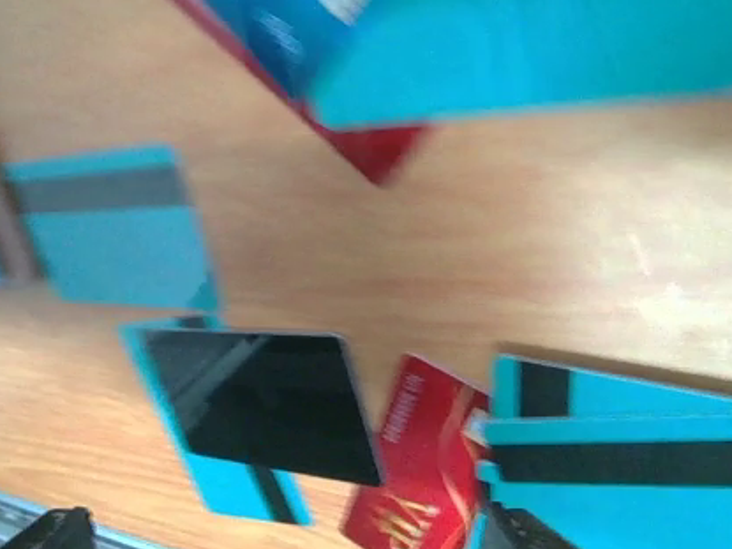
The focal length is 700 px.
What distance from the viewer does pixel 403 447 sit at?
0.657 feet

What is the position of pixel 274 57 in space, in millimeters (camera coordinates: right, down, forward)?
(-22, -51, 162)

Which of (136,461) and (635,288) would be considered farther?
(136,461)

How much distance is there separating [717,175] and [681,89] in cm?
1.7

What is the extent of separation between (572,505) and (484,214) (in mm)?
79

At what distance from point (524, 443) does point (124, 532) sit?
0.718 feet

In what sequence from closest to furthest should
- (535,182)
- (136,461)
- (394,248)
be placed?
1. (535,182)
2. (394,248)
3. (136,461)

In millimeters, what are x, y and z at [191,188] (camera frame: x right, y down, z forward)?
(-50, -25, 194)

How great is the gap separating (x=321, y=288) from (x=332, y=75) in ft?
0.189

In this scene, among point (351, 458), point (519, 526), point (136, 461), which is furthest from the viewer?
point (136, 461)

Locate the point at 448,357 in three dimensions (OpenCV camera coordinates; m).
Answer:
(0.021, 0.021, 0.179)

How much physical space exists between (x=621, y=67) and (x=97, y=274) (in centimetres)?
17.6

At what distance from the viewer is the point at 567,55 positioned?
134mm

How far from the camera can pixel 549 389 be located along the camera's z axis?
16.7 centimetres

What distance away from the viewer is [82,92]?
0.648 feet

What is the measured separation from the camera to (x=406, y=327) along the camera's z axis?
0.180 meters

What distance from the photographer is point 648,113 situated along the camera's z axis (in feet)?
0.437

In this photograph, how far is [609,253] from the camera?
0.486 ft

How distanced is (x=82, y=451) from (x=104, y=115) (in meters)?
0.168

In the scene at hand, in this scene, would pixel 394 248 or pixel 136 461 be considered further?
pixel 136 461

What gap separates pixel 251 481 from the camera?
24.3 centimetres

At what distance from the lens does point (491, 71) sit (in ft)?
0.465

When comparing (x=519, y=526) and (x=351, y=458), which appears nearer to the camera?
(x=519, y=526)
